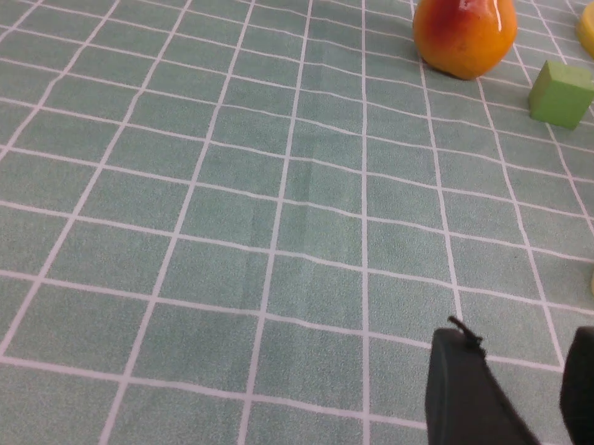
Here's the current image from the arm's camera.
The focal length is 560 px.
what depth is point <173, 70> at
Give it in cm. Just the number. 37.7
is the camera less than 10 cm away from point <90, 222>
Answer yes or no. No
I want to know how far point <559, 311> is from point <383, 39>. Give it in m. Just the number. 0.282
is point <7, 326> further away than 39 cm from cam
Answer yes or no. No
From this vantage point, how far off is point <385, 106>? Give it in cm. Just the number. 40.2
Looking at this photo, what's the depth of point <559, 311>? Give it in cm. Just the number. 28.7
